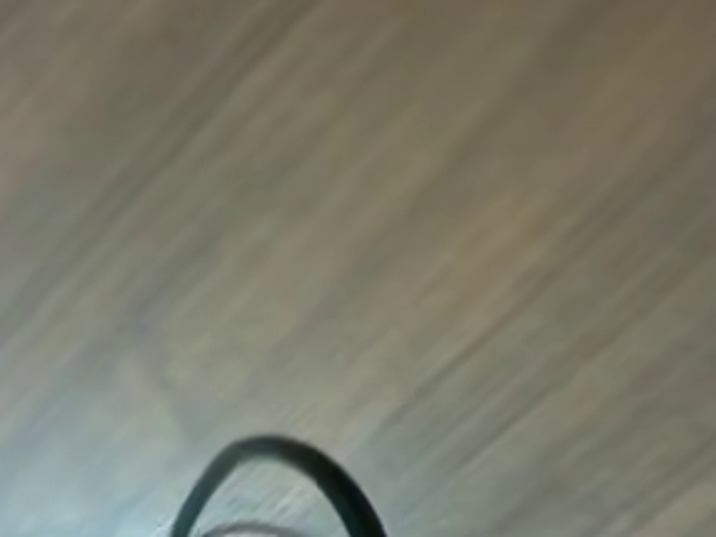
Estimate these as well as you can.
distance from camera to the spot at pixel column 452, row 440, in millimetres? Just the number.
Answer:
276
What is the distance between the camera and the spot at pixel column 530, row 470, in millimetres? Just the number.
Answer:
264
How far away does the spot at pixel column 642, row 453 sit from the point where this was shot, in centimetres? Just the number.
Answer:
25.0
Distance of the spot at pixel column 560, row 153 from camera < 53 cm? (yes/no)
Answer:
yes
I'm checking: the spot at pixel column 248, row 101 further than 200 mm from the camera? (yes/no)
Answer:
yes
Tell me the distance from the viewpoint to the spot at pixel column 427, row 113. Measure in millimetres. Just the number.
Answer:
295
